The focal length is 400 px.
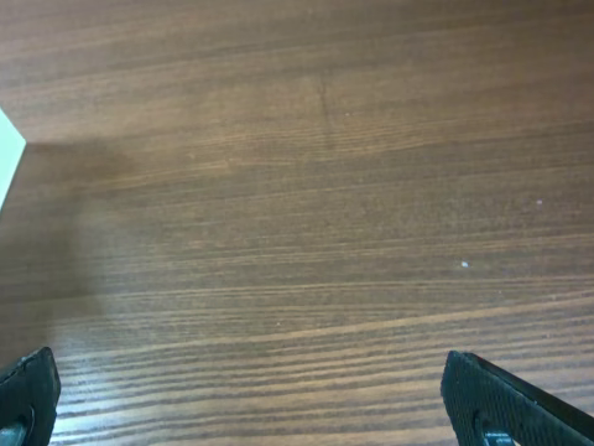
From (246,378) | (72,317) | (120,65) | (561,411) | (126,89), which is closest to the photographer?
(561,411)

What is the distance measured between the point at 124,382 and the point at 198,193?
126 millimetres

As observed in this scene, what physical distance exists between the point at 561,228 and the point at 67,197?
0.317m

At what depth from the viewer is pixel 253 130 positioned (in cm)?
30.4

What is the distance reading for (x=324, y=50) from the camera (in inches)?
14.25

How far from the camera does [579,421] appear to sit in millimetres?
66

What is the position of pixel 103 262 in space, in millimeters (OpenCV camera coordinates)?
(-121, 24, 240)

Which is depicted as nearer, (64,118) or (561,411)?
(561,411)

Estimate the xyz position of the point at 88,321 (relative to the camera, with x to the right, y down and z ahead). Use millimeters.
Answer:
(-118, 56, 218)

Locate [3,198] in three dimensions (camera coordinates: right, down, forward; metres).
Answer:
(-0.211, -0.017, 0.269)

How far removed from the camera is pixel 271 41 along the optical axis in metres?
0.375

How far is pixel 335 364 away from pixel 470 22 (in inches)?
13.16

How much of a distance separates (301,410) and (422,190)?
0.153m

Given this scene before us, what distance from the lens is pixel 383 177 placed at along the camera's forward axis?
27.1 cm

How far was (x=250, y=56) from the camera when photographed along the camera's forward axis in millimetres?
364

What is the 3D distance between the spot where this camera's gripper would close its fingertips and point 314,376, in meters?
0.113

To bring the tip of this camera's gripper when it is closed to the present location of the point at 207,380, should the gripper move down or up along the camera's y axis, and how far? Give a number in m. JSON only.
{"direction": "down", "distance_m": 0.044}

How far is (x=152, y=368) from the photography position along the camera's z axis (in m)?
0.202

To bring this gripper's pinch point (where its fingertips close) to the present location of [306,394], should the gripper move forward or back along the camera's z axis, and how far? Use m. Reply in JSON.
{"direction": "forward", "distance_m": 0.099}

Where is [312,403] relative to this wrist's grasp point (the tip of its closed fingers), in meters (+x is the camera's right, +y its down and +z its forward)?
(0.016, 0.051, 0.097)

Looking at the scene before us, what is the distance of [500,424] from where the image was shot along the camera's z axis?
8.0 centimetres

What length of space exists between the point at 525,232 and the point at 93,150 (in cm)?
30.2

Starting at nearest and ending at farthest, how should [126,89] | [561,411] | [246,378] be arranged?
[561,411]
[246,378]
[126,89]

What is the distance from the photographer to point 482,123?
11.71 inches

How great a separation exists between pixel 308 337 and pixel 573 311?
5.28 inches

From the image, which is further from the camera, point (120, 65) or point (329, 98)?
point (120, 65)

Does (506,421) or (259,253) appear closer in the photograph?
(506,421)
